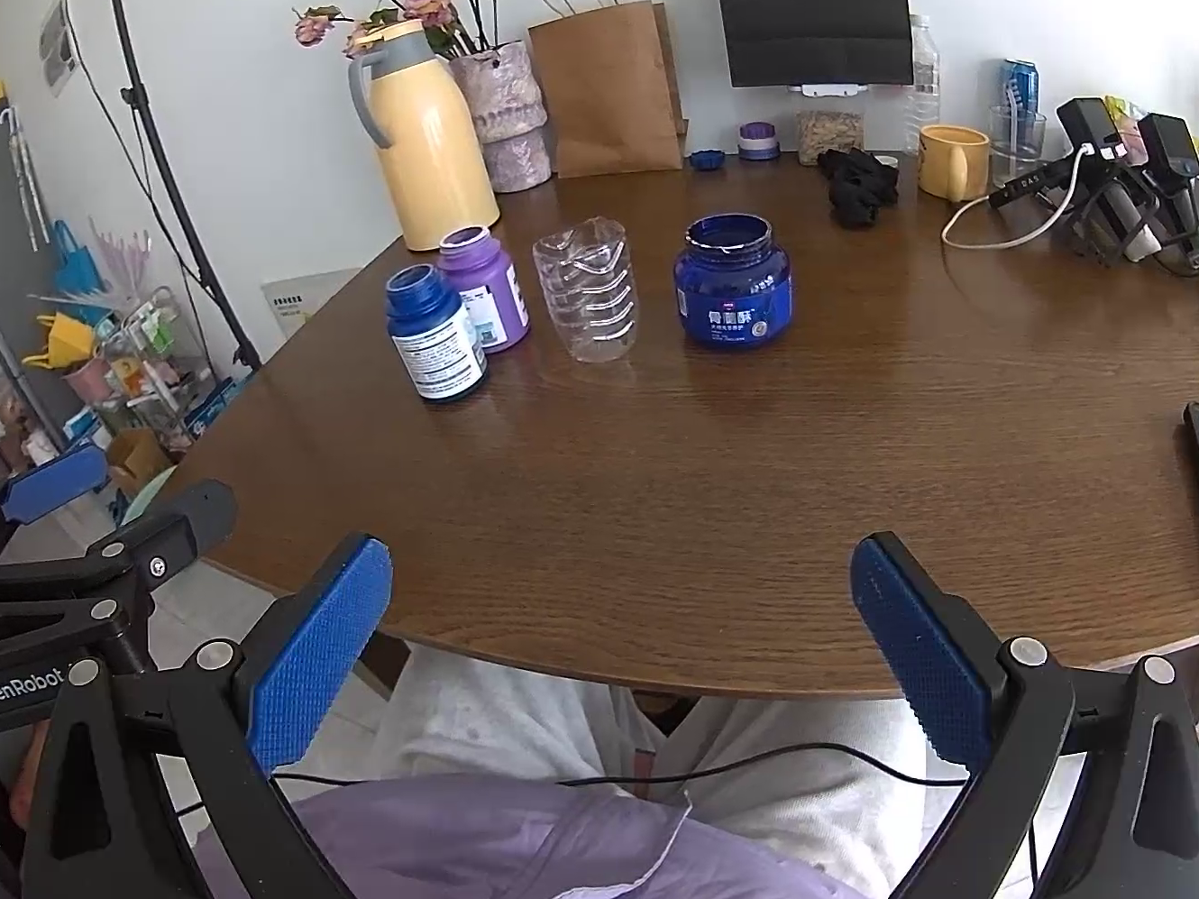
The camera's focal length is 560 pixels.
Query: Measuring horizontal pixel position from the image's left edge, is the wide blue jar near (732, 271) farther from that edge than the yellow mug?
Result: no
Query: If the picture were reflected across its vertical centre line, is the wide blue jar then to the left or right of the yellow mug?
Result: right
